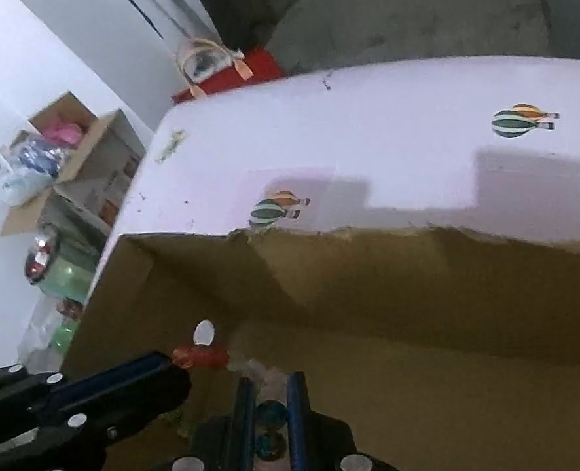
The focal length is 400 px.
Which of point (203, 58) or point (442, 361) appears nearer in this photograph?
point (442, 361)

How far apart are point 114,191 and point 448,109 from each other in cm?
118.4

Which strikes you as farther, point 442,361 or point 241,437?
point 442,361

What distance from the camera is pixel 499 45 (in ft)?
3.444

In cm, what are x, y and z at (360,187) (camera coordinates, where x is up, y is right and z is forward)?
(3.7, 5.4, 30.3)

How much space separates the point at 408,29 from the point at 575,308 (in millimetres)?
1452

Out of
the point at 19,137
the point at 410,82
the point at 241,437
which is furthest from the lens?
the point at 19,137

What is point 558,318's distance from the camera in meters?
0.134

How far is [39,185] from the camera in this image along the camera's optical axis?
3.536ft

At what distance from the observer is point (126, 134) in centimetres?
123.0

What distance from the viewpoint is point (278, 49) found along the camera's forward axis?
1630 millimetres

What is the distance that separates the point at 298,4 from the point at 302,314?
2066 mm

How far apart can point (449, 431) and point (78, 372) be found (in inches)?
7.58

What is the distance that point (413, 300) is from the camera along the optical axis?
16.8 centimetres

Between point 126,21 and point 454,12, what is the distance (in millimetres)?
1135

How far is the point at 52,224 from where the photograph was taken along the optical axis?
44.87 inches

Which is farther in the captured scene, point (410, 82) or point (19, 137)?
point (19, 137)

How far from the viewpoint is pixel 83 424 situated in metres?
0.098

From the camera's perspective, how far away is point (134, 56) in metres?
1.096

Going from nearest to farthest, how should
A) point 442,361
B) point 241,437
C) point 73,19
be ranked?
point 241,437 < point 442,361 < point 73,19

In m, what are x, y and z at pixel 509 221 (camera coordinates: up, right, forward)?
(0.013, 0.139, 0.228)

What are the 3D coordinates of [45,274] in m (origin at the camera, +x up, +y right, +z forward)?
(-0.098, -0.739, 1.053)

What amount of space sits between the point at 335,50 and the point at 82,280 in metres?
1.212
